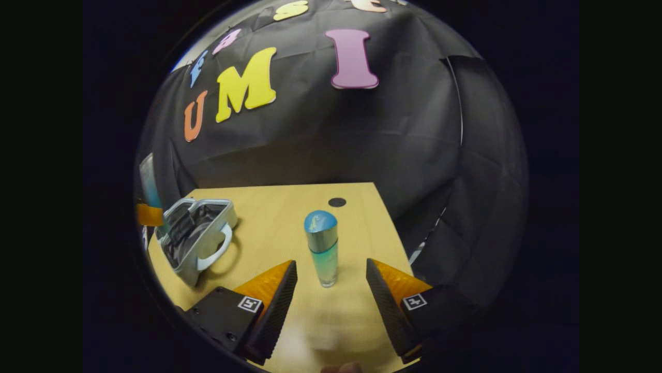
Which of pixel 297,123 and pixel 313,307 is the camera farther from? pixel 297,123
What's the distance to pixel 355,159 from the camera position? 64.2 centimeters
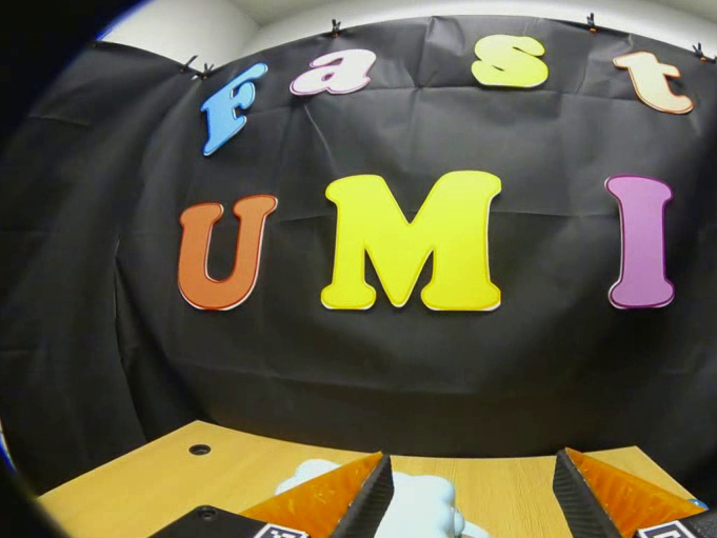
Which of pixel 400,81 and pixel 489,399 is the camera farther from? pixel 400,81
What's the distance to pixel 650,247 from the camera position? 44.3 centimeters
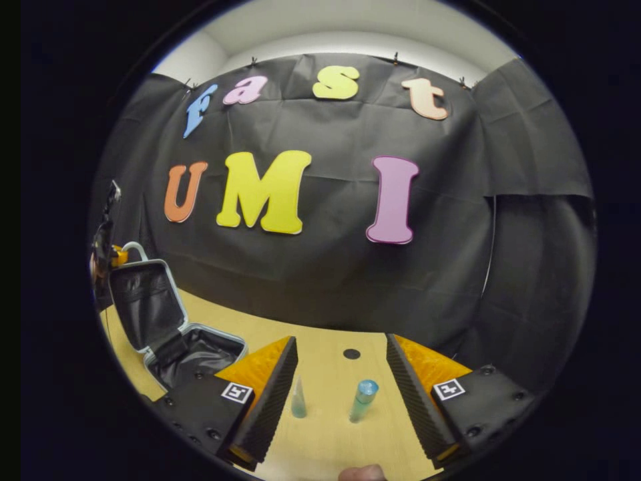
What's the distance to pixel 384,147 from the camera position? 70.1 centimeters
